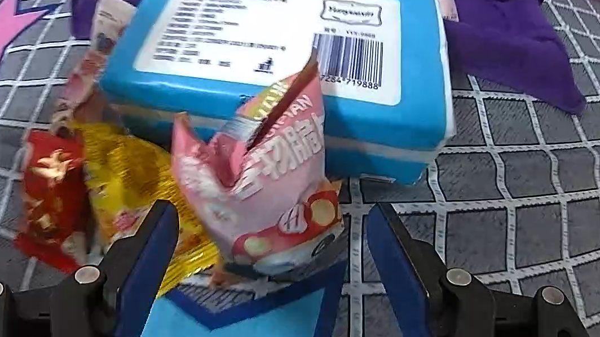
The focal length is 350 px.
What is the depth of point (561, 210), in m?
0.143
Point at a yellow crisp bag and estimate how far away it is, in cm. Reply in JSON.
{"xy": [126, 172], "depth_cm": 12.6}
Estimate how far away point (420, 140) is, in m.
0.127
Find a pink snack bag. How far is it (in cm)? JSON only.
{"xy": [258, 187], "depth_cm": 9.9}
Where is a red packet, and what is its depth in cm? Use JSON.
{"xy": [54, 195], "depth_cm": 14.2}
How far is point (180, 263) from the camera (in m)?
0.145
